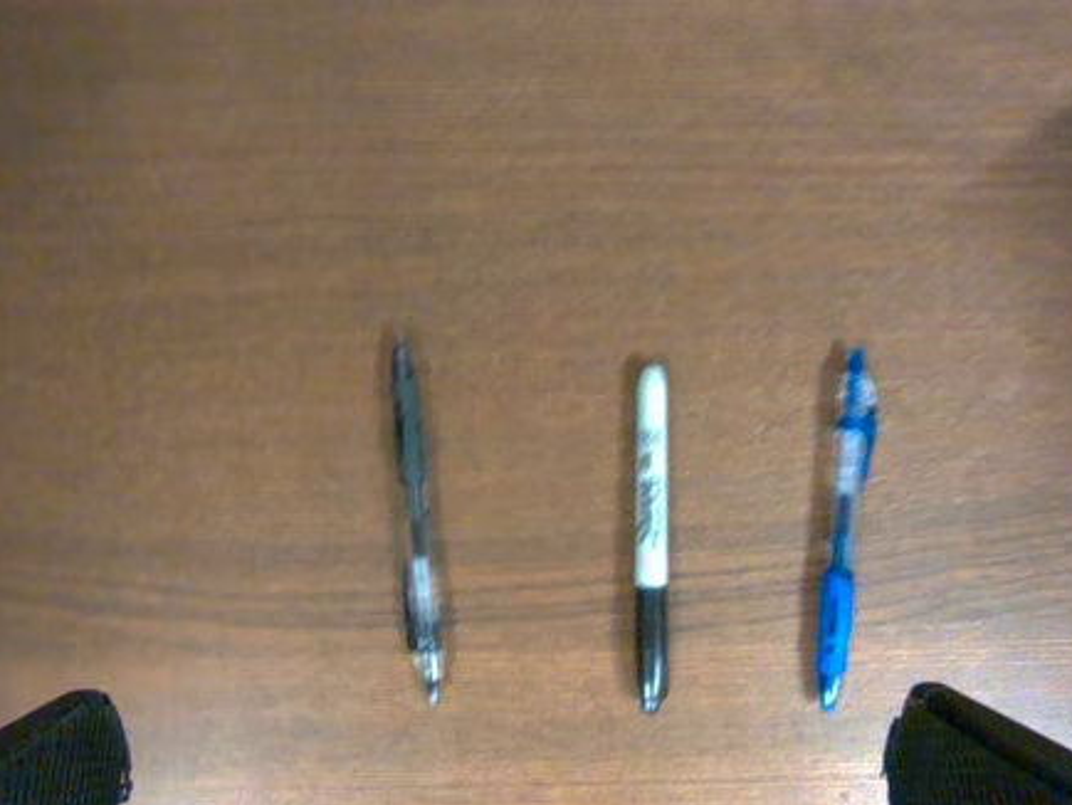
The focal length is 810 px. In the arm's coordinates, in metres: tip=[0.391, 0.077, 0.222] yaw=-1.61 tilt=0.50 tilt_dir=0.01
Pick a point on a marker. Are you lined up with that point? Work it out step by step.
Marker: pixel (650, 566)
Going straight down, the gripper lands at: (527, 555)
Offset right in the image ≈ 0.048 m
Offset up in the image ≈ -0.003 m
Image right, in the arm's axes = (cos(yaw), sin(yaw)) = (cos(-1.61), sin(-1.61)) = (-0.039, -0.999)
Image up, in the arm's axes = (-sin(yaw), cos(yaw)) = (0.999, -0.039)
Move = offset right × image right + offset up × image up = 0.048 × (-0.039, -0.999) + (-0.003) × (0.999, -0.039) = (-0.005, -0.048) m
Goal = tip + move = (0.391, 0.077) + (-0.005, -0.048) = (0.386, 0.029) m
Length of the move = √((-0.005)² + (-0.048)²) = 0.048 m
Lined up (within 0.02 m)? 0.048 ≥ 0.02, so no
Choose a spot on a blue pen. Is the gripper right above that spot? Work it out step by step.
Blue pen: pixel (860, 396)
Going straight down, the gripper lands at: (527, 555)
Offset right in the image ≈ 0.133 m
Offset up in the image ≈ 0.064 m
Image right, in the arm's axes = (cos(yaw), sin(yaw)) = (cos(-1.61), sin(-1.61)) = (-0.039, -0.999)
Image up, in the arm's axes = (-sin(yaw), cos(yaw)) = (0.999, -0.039)
Move = offset right × image right + offset up × image up = 0.133 × (-0.039, -0.999) + 0.064 × (0.999, -0.039) = (0.059, -0.135) m
Goal = tip + move = (0.391, 0.077) + (0.059, -0.135) = (0.450, -0.058) m
Length of the move = √(0.059² + (-0.135)²) = 0.147 m
Lined up (within 0.02 m)? 0.147 ≥ 0.02, so no
